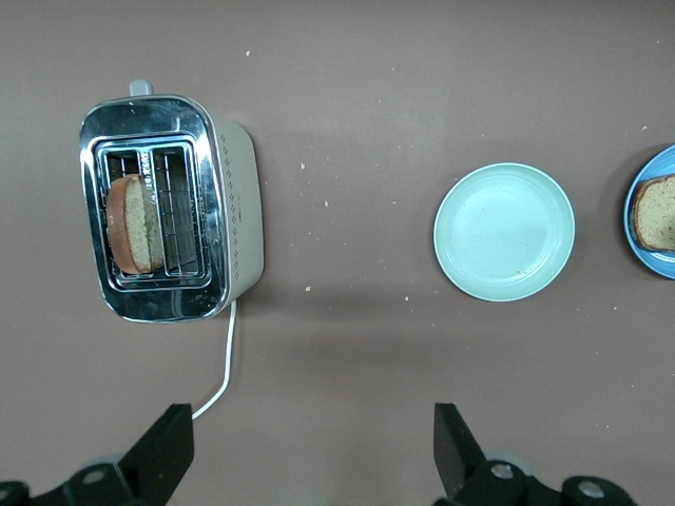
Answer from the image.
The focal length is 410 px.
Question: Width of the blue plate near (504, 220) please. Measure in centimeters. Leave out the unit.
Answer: 20

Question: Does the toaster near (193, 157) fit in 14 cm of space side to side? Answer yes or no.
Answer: No.

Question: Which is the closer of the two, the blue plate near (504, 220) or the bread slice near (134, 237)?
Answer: bread slice

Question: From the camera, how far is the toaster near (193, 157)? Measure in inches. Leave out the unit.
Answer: 17

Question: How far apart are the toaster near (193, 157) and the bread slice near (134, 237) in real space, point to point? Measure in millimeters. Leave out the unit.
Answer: 102

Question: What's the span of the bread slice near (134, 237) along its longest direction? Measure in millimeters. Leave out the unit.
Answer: 99

